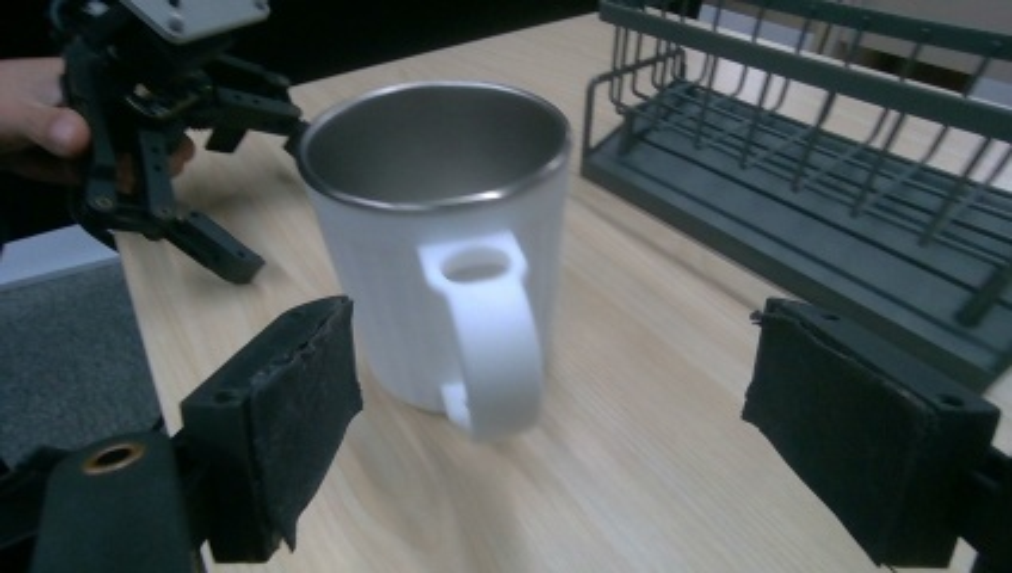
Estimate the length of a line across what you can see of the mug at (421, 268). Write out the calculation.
Actual span ≈ 12.2 cm
Edges: (408, 402), (440, 81)
Span in the image = √((440 - 408)² + (402 - 81)²) = 323 px
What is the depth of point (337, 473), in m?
0.188
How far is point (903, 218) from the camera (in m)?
0.246
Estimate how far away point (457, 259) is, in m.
0.139
